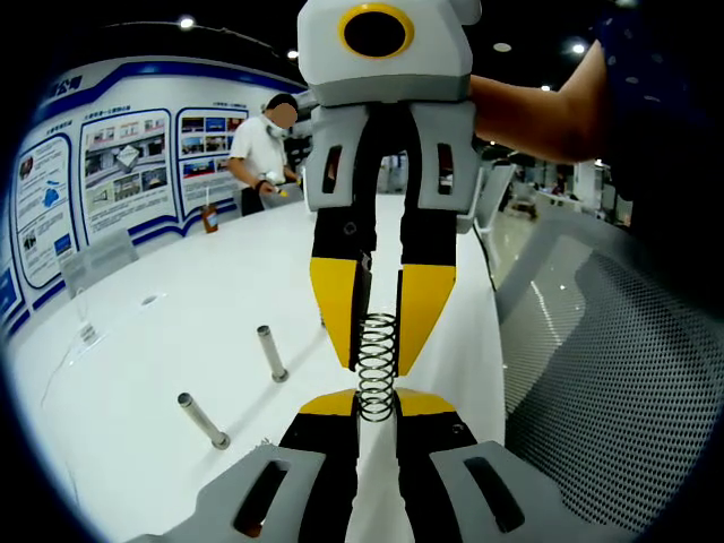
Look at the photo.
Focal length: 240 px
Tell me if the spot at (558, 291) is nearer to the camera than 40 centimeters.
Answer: yes
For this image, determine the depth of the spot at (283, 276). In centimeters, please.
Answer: Roughly 41.7 centimeters.
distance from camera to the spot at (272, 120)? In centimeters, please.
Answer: Somewhere near 122.5 centimeters.
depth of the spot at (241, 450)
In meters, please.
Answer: Approximately 0.129 meters.
